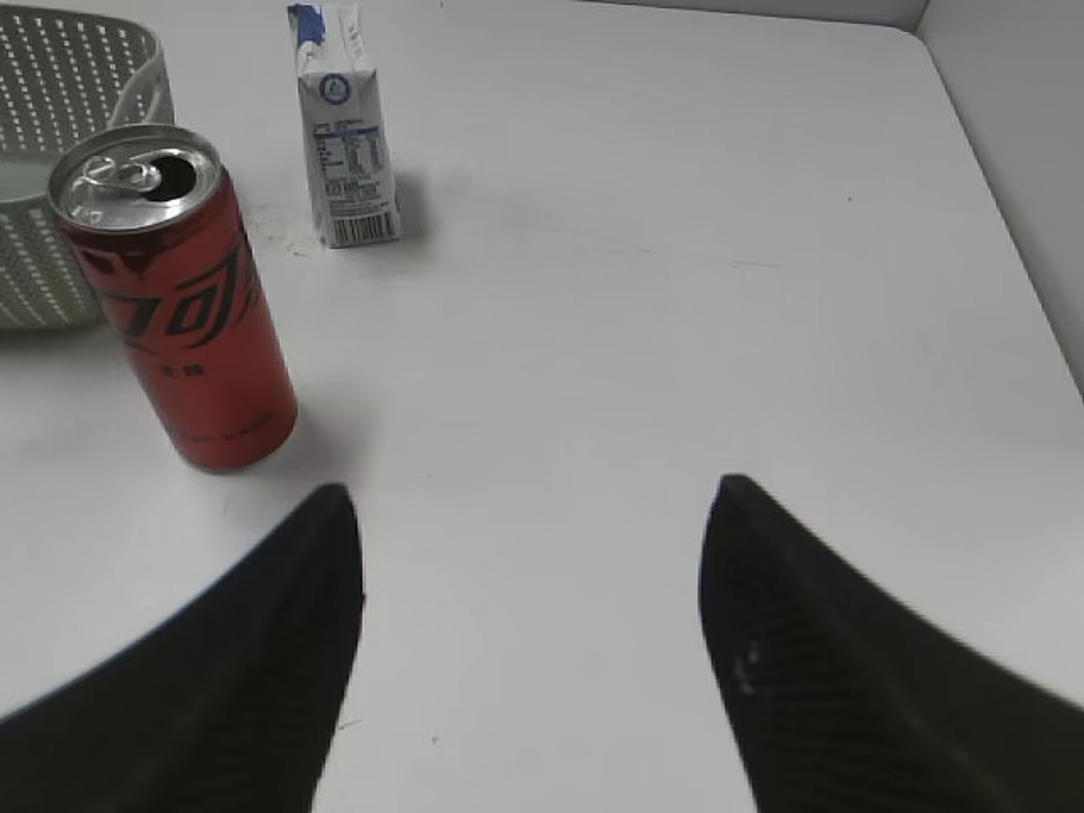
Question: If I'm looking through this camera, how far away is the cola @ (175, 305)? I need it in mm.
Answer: about 286 millimetres

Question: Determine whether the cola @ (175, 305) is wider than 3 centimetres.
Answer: yep

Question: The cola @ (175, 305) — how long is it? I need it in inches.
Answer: about 5.8 inches

